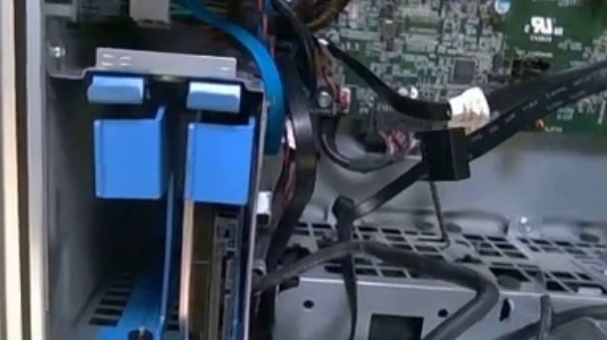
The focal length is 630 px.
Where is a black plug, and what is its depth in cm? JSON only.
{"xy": [448, 153], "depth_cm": 16.3}
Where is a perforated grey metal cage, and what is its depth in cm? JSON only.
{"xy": [490, 272], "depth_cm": 29.7}
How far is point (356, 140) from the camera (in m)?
0.341
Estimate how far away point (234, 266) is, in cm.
22.1
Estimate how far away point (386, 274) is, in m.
0.287
